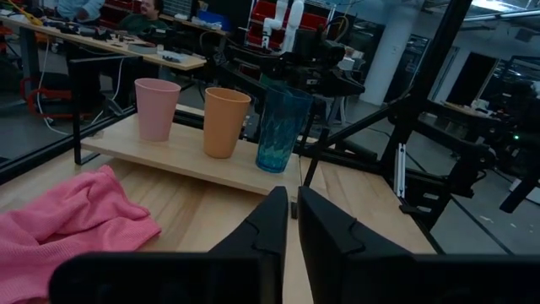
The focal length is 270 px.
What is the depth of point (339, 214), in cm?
7.9
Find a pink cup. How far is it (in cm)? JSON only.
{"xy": [156, 91], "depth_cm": 48.6}
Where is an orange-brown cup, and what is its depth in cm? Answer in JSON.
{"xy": [225, 101], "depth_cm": 47.2}
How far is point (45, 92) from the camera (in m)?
2.202
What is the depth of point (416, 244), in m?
0.533
